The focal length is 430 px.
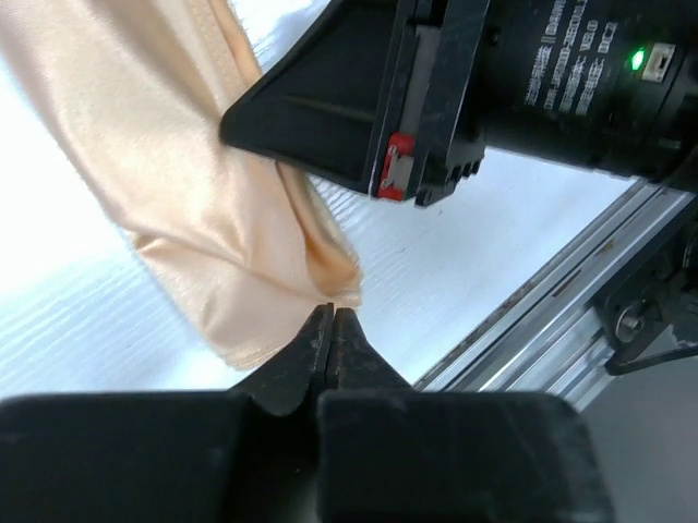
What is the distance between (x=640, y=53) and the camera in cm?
10.2

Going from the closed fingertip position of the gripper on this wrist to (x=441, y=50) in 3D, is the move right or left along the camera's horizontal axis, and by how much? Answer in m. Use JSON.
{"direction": "right", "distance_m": 0.029}

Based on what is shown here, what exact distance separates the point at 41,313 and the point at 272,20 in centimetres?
15.8

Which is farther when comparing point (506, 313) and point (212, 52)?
point (506, 313)

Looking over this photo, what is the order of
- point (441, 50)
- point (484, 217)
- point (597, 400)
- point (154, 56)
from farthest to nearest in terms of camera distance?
point (597, 400) > point (484, 217) > point (154, 56) > point (441, 50)

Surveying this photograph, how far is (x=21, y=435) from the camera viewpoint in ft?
0.104

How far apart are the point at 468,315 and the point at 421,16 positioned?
0.185 m

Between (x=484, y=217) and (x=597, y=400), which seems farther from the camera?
(x=597, y=400)

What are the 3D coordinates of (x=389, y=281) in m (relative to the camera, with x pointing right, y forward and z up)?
(0.021, 0.236, -0.008)

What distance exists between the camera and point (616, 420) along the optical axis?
0.343 m

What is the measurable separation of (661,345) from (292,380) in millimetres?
348

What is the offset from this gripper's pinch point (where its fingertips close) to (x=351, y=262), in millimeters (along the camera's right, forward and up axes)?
(6, 70, 19)

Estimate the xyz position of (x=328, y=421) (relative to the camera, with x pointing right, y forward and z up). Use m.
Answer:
(-0.002, 0.033, -0.012)

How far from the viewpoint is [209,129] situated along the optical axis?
0.580 ft

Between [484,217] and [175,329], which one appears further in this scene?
[484,217]

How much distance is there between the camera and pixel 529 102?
0.389 ft

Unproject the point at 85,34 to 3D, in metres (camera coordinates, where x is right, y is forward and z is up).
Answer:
(-0.097, 0.153, 0.085)

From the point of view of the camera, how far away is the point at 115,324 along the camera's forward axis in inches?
7.38

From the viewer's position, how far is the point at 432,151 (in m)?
0.118

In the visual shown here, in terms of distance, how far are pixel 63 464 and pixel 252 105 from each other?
15.7 cm

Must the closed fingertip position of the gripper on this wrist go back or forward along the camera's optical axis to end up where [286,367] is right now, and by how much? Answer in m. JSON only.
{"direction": "back", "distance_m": 0.059}

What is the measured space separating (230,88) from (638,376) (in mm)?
363

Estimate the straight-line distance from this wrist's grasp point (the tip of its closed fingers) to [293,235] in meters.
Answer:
0.062

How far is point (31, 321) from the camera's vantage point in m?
0.175

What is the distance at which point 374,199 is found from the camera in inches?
8.72

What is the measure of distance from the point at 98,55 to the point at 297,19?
0.083 meters

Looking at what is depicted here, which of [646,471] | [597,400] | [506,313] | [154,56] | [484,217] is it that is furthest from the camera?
[646,471]
